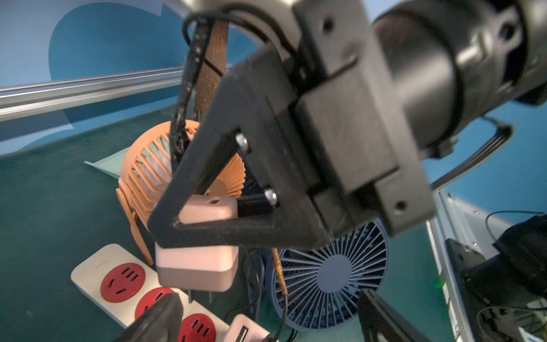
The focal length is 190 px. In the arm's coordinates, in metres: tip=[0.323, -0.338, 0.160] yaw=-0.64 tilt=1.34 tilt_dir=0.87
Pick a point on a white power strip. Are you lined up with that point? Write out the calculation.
White power strip: pixel (88, 274)
Spot straight below the gripper: (271, 285)
Offset right in the image ≈ -0.156 m
Offset up in the image ≈ 0.045 m
Image right, in the arm's axes = (cos(yaw), sin(yaw)) = (cos(-0.64), sin(-0.64)) = (0.802, -0.597)
Image up, in the arm's axes = (-sin(yaw), cos(yaw)) = (0.597, 0.802)
Move = offset right · image right + offset up · image up = -0.156 · (0.802, -0.597) + 0.045 · (0.597, 0.802) = (-0.098, 0.129) m
New position = tip + move = (0.323, -0.338) + (-0.098, 0.129) = (0.225, -0.209) m
Distance to move = √((-0.098)² + 0.129²) = 0.162 m
Lined up (within 0.02 m)? 0.162 ≥ 0.02, so no
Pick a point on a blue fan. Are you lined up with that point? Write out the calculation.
Blue fan: pixel (327, 274)
Spot straight below the gripper: (271, 285)
Offset right in the image ≈ 0.074 m
Offset up in the image ≈ 0.043 m
Image right, in the arm's axes = (cos(yaw), sin(yaw)) = (cos(-0.64), sin(-0.64)) = (0.802, -0.597)
Image up, in the arm's axes = (-sin(yaw), cos(yaw)) = (0.597, 0.802)
Move = offset right · image right + offset up · image up = 0.074 · (0.802, -0.597) + 0.043 · (0.597, 0.802) = (0.085, -0.010) m
New position = tip + move = (0.323, -0.338) + (0.085, -0.010) = (0.408, -0.348) m
Distance to move = √(0.085² + (-0.010)²) = 0.086 m
Lined up (within 0.02 m)? 0.086 ≥ 0.02, so no
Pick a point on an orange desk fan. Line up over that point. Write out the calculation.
Orange desk fan: pixel (145, 173)
Spot straight below the gripper: (271, 285)
Offset right in the image ≈ -0.112 m
Offset up in the image ≈ 0.099 m
Image right, in the arm's axes = (cos(yaw), sin(yaw)) = (cos(-0.64), sin(-0.64)) = (0.802, -0.597)
Image up, in the arm's axes = (-sin(yaw), cos(yaw)) = (0.597, 0.802)
Move = offset right · image right + offset up · image up = -0.112 · (0.802, -0.597) + 0.099 · (0.597, 0.802) = (-0.031, 0.146) m
New position = tip + move = (0.323, -0.338) + (-0.031, 0.146) = (0.292, -0.192) m
Distance to move = √((-0.031)² + 0.146²) = 0.149 m
Lined up before moving (within 0.02 m)? 0.149 ≥ 0.02, so no
